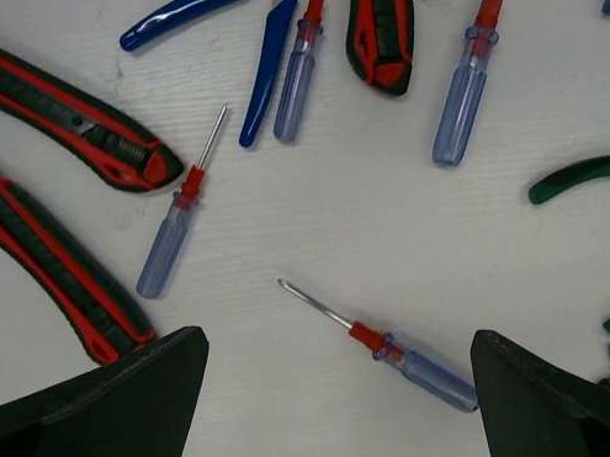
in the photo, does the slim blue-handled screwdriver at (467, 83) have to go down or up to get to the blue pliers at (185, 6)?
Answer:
up
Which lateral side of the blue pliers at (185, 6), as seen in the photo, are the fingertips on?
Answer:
right
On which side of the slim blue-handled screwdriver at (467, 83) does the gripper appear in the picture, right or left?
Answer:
left
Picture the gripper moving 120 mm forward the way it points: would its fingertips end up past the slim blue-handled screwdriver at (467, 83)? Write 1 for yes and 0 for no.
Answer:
0
